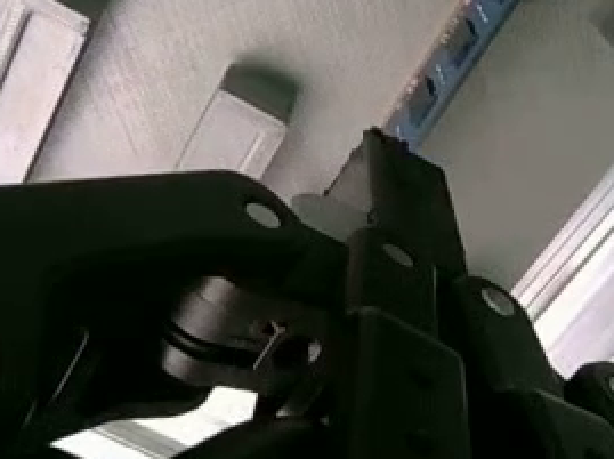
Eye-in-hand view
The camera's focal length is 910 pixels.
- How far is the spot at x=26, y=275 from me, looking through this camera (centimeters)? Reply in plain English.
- From the viewpoint of this photo, the spot at x=26, y=275 is 8.9 centimeters away.
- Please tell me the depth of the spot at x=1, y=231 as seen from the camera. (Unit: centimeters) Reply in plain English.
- Looking through the camera, the spot at x=1, y=231 is about 9.3 centimeters away.
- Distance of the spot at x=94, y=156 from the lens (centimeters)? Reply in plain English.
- The range from the camera to the spot at x=94, y=156 is 21.8 centimeters.
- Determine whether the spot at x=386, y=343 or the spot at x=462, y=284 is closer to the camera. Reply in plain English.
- Between the spot at x=386, y=343 and the spot at x=462, y=284, the lens is nearest to the spot at x=386, y=343.
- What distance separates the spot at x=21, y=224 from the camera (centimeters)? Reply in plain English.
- The spot at x=21, y=224 appears at a camera distance of 9.5 centimeters.
